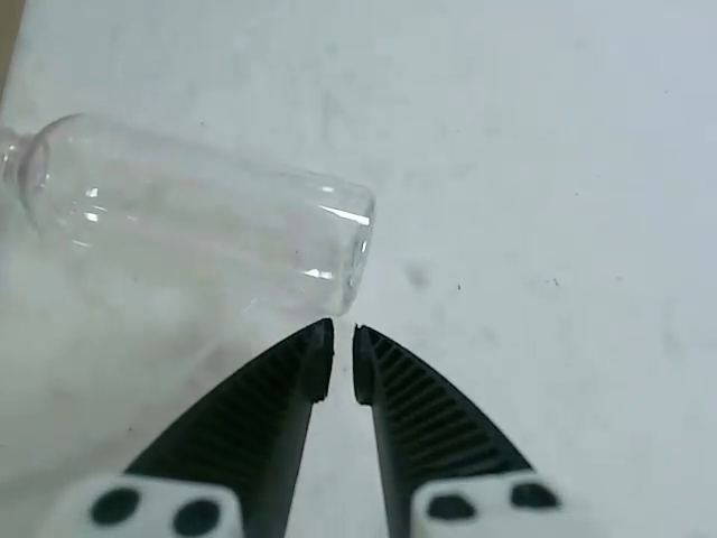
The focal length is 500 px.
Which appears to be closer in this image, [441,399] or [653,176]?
[441,399]

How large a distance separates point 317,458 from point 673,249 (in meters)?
0.19

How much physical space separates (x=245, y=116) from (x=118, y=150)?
5.1 cm

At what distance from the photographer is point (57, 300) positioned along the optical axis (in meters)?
0.16

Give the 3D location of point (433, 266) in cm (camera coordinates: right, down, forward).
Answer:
(2.6, -0.1, 20.4)

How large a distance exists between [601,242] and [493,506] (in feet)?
0.62

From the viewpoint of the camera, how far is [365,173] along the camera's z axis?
0.21 m

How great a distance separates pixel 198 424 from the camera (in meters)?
0.10

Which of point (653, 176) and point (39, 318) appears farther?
point (653, 176)

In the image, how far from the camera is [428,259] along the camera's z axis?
0.672 ft

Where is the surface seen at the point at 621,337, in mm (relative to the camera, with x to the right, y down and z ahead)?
(107, 29, 215)

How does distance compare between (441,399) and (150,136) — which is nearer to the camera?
(441,399)

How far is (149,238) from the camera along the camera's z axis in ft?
0.59

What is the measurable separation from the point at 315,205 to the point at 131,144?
7.2 cm

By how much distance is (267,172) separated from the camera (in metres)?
0.20

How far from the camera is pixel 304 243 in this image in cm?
19.4

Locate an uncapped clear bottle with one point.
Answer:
[202, 223]

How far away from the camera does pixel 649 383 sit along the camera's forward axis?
0.693 ft
